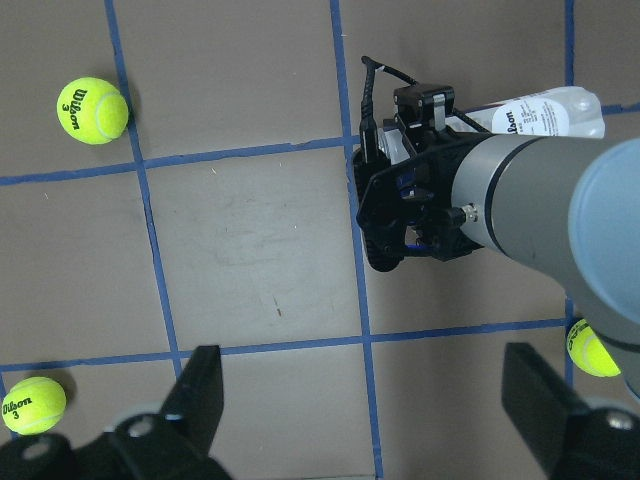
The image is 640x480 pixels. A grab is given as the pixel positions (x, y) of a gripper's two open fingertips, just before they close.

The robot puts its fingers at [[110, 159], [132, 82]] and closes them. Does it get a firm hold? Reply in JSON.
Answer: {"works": false, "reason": "slips"}

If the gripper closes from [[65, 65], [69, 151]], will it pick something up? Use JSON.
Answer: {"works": false, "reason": "slips"}

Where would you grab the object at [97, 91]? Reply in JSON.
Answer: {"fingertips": [[95, 68], [96, 154]]}

